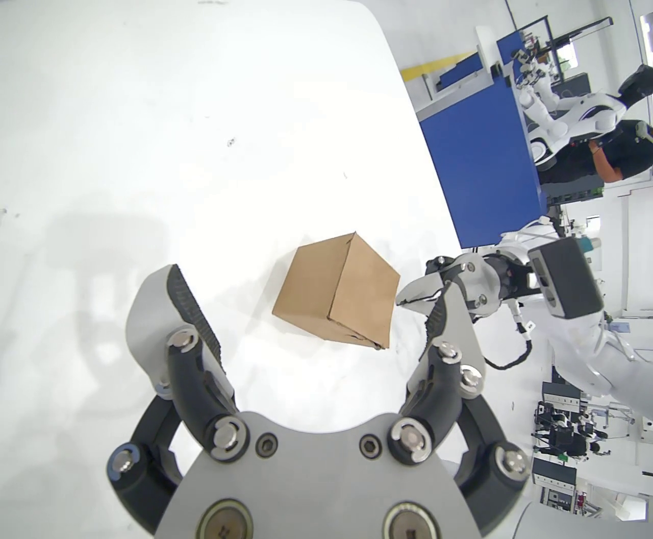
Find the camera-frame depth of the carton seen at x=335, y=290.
The carton seen at x=335, y=290 sits about 19.2 cm away.

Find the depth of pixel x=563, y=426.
Pixel x=563, y=426 sits about 429.2 cm away.

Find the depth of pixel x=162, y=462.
Pixel x=162, y=462 sits about 6.8 cm away.

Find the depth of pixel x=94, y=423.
Pixel x=94, y=423 sits about 14.9 cm away.

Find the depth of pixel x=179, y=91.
Pixel x=179, y=91 sits about 19.5 cm away.

